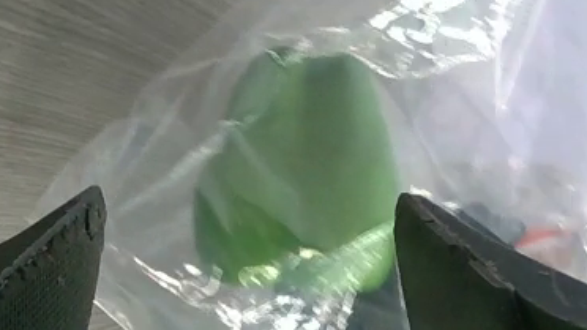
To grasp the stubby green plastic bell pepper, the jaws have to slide right.
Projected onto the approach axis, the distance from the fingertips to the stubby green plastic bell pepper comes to 32 millimeters.
